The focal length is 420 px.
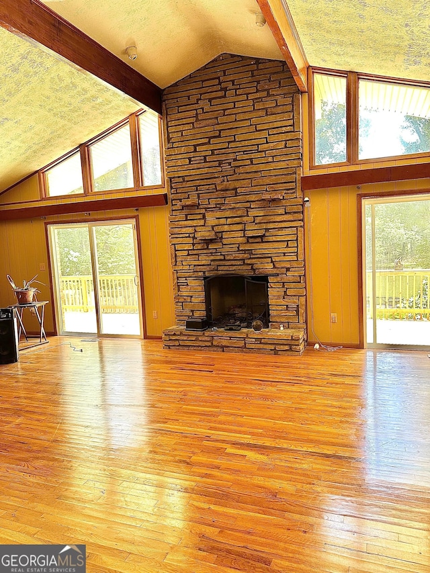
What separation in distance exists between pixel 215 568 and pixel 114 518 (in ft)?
2.12

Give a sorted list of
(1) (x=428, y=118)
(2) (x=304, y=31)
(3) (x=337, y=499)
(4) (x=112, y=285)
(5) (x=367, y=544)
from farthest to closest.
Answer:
(4) (x=112, y=285), (1) (x=428, y=118), (2) (x=304, y=31), (3) (x=337, y=499), (5) (x=367, y=544)

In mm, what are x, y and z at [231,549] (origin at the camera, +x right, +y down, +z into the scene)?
(76, 1217, 1952)

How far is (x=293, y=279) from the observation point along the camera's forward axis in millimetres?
5508

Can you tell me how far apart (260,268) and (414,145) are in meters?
2.35

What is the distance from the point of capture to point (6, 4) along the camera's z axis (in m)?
3.23

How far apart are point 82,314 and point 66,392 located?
10.2 ft

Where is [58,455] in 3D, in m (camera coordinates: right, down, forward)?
(-1.10, 1.18, 2.96)

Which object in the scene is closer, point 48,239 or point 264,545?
point 264,545

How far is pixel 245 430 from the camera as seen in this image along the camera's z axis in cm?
322

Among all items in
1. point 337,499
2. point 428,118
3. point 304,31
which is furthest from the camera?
point 428,118

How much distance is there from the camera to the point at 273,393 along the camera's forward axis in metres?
3.97

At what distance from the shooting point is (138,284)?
662cm

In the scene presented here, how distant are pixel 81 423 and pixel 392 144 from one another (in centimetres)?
458

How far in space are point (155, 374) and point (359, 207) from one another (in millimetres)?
3195

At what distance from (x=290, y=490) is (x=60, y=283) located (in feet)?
19.6

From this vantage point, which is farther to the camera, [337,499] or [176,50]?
[176,50]

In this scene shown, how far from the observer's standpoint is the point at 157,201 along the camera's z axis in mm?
6195

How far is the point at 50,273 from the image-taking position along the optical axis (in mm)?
7320

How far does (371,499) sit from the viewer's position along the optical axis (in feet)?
7.49

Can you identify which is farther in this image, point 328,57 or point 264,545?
point 328,57

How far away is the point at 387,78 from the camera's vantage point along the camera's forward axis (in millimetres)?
4965

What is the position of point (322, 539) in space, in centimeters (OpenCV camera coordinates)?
(51, 119, 199)
